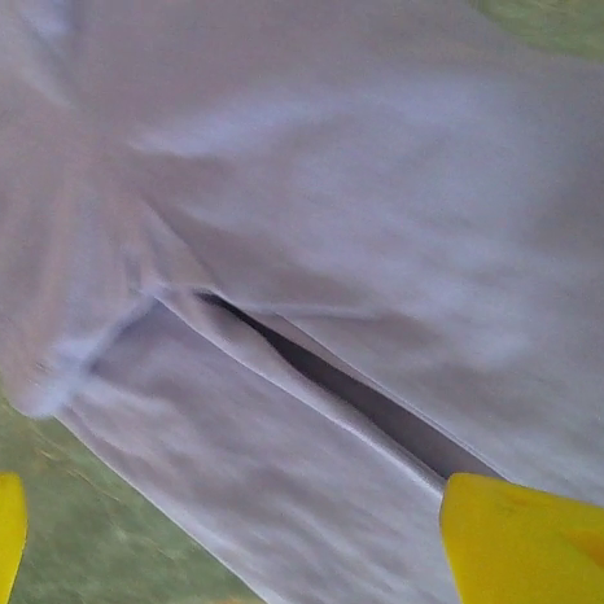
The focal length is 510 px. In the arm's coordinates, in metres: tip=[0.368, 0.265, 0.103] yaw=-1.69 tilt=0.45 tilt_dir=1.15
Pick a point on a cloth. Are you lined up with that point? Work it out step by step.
Cloth: pixel (401, 184)
Where the gripper would land: (337, 344)
Error right in the image ≈ 0.014 m
Error up in the image ≈ 0.051 m
Image right, in the arm's axes = (cos(yaw), sin(yaw)) = (cos(-1.69), sin(-1.69)) = (-0.119, -0.993)
Image up, in the arm's axes = (-sin(yaw), cos(yaw)) = (0.993, -0.119)
Move = error right × image right + error up × image up = 0.014 × (-0.119, -0.993) + 0.051 × (0.993, -0.119) = (0.049, -0.020) m
New position = tip + move = (0.368, 0.265) + (0.049, -0.020) = (0.417, 0.245) m
Length of the move = √(0.049² + (-0.020)²) = 0.053 m
Lined up (within 0.02 m)? 0.053 ≥ 0.02, so no
